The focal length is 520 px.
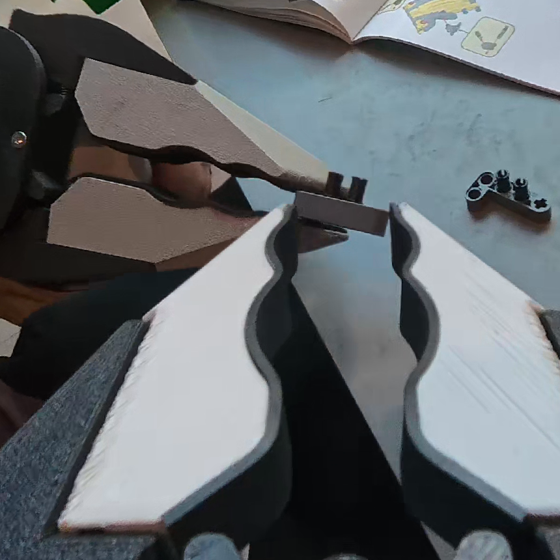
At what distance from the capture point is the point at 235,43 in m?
0.328

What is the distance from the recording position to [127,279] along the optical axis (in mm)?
430

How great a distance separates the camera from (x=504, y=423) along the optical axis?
72mm

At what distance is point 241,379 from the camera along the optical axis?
0.084 metres

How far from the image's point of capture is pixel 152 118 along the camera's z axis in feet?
0.583

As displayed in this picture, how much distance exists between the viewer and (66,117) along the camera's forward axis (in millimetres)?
197
